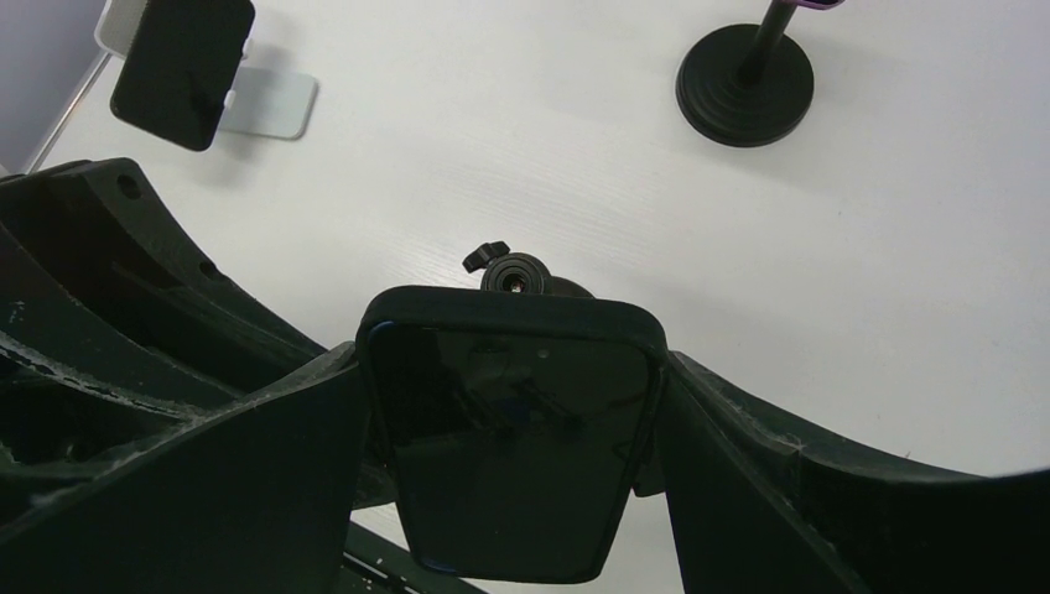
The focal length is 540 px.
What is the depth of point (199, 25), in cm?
43.0
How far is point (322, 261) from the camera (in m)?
0.46
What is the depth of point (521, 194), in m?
0.46
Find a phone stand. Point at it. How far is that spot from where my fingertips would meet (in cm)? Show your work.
Where the fingertips would meet: pixel (511, 360), depth ≈ 14.9 cm
Phone stand: pixel (746, 74), depth ≈ 43.4 cm
Forward = object depth - fingertip depth = 43.4 - 14.9 = 28.5 cm
Right of the fingertips ≈ 18.7 cm
Down from the fingertips ≈ -19.8 cm
Total distance = √(forward² + right² + down²) = √(28.5² + 18.7² + (-19.8)²) = 39.4 cm
